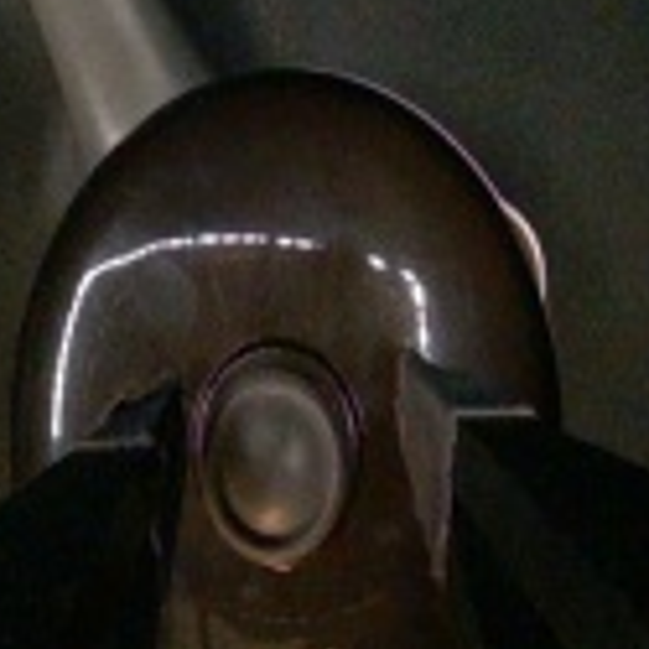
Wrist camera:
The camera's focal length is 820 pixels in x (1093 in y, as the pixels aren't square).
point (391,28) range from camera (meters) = 0.198
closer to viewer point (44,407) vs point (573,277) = point (44,407)
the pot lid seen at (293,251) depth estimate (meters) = 0.145
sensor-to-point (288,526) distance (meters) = 0.134
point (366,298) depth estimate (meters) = 0.146
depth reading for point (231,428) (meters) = 0.133
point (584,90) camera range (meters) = 0.199
